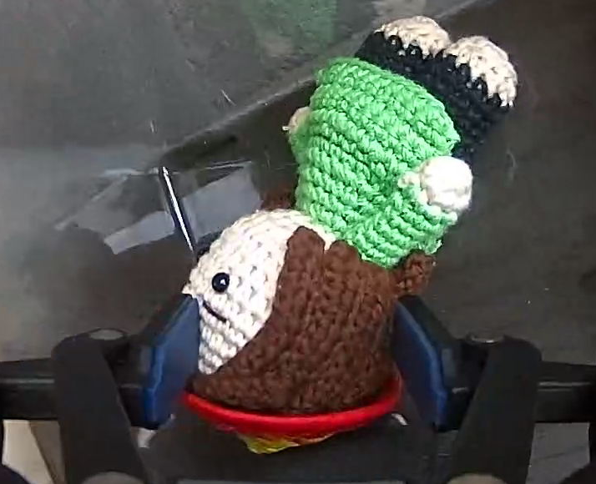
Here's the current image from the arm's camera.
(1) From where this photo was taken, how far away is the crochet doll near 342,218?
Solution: 13.5 cm.
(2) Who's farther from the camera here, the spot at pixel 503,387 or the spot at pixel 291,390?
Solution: The spot at pixel 291,390.
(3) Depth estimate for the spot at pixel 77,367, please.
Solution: 8.6 cm.
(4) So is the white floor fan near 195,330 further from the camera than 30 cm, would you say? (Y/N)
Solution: I don't see the white floor fan anywhere in the frame.
